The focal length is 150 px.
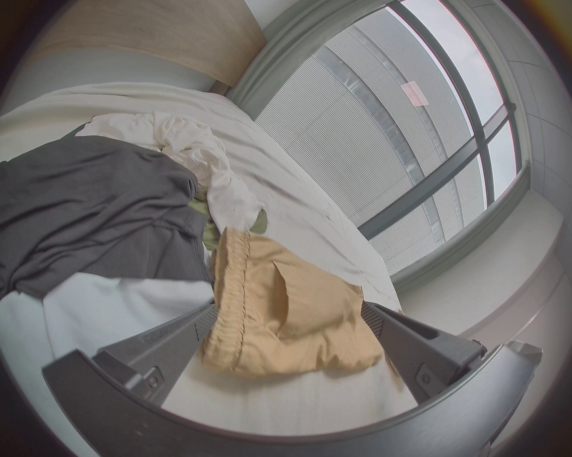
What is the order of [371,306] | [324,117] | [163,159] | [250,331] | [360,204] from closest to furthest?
1. [371,306]
2. [250,331]
3. [163,159]
4. [324,117]
5. [360,204]

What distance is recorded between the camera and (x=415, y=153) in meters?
0.95

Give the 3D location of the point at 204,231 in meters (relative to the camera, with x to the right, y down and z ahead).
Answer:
(-0.110, 0.004, 0.197)

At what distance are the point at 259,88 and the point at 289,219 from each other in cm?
93.6

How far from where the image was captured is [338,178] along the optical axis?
1168 millimetres

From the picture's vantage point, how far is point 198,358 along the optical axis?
0.358 ft

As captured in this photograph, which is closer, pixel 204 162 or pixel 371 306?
pixel 371 306

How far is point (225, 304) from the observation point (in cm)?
13.1

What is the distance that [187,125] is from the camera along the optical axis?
0.656 feet

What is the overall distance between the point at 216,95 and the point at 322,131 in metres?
0.73

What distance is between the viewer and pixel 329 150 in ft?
3.44

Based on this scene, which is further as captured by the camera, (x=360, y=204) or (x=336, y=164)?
(x=360, y=204)

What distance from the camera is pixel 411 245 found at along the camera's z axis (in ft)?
4.35

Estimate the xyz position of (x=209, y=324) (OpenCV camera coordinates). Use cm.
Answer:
(-4.7, 6.0, 8.1)

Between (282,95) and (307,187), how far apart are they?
728 millimetres

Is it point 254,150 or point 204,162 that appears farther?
point 254,150

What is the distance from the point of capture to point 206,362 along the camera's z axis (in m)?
0.10

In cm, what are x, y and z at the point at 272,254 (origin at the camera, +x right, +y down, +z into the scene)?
(-1.8, 3.7, 21.6)

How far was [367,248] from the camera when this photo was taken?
1.02 metres

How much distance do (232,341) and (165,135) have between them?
0.28 metres

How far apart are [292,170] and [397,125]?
954 millimetres

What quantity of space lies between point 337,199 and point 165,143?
1284 millimetres

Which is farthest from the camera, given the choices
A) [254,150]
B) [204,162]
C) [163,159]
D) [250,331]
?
[254,150]
